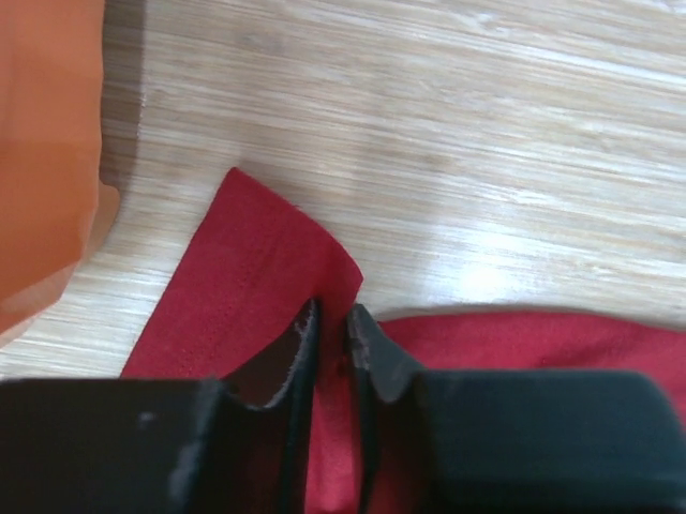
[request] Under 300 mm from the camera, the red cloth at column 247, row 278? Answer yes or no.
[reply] Yes
